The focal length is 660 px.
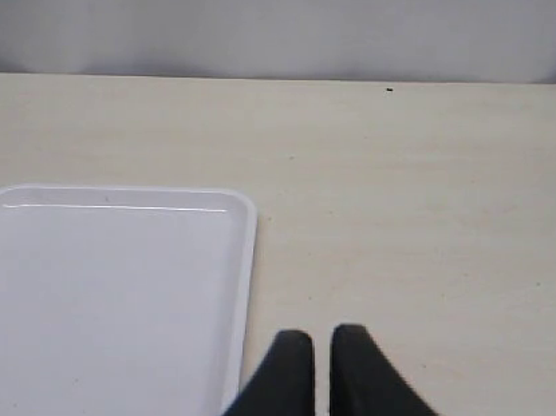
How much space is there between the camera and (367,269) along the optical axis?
43.6 cm

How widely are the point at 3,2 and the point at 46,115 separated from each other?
0.138m

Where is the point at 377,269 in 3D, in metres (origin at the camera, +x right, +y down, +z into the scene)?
(0.066, 0.041, 0.436)

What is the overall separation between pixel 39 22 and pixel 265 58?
22.9 cm

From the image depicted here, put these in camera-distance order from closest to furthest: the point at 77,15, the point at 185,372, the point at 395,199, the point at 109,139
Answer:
the point at 185,372
the point at 395,199
the point at 109,139
the point at 77,15

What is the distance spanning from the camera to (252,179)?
52.9 cm

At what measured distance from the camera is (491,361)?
1.209ft

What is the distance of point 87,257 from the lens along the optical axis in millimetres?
448

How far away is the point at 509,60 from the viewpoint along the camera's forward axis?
67.1 centimetres

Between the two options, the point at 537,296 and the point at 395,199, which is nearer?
the point at 537,296

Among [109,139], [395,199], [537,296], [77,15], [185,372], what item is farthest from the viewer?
[77,15]

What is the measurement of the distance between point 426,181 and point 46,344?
30.7 centimetres

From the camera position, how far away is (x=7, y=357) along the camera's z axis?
37.4 cm

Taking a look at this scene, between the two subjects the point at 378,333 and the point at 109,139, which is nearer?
the point at 378,333

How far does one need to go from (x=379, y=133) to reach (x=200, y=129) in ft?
0.532

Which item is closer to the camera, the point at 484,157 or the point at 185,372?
the point at 185,372

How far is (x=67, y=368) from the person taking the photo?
0.367m

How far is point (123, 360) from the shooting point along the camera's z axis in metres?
0.371

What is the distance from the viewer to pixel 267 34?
26.41 inches

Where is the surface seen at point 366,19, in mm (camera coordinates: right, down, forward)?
(87, -186, 656)

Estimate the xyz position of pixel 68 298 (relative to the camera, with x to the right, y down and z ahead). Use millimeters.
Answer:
(-130, 57, 414)

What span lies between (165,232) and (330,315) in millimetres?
140

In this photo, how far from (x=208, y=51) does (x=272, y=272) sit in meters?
0.332
